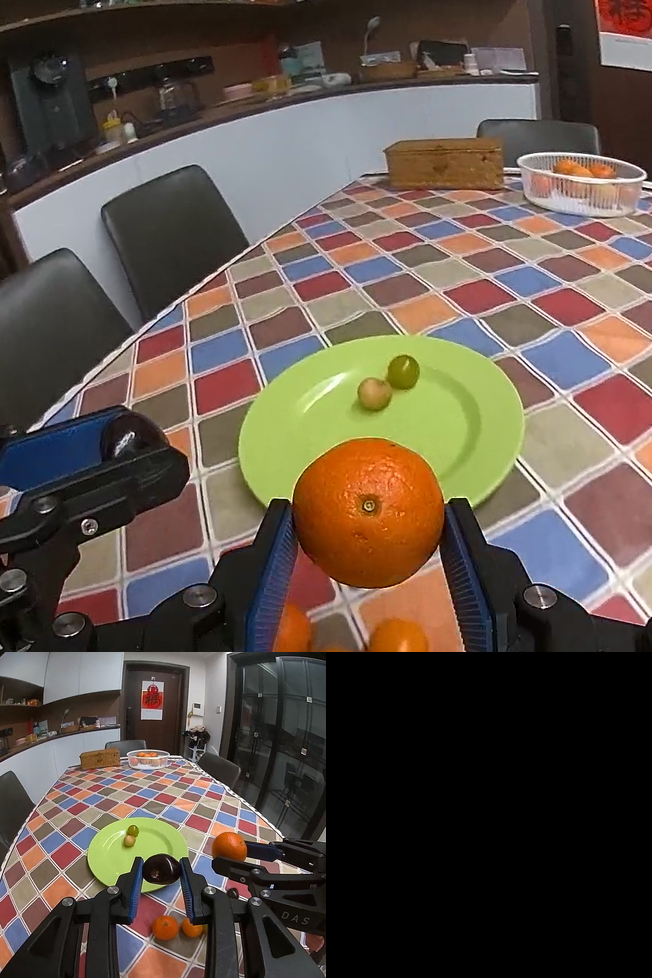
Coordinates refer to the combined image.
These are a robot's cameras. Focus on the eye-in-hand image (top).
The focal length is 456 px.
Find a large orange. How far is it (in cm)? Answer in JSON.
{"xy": [368, 511], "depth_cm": 10.7}
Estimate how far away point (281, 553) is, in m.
0.101
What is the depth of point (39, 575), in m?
0.071
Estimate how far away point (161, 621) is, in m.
0.068
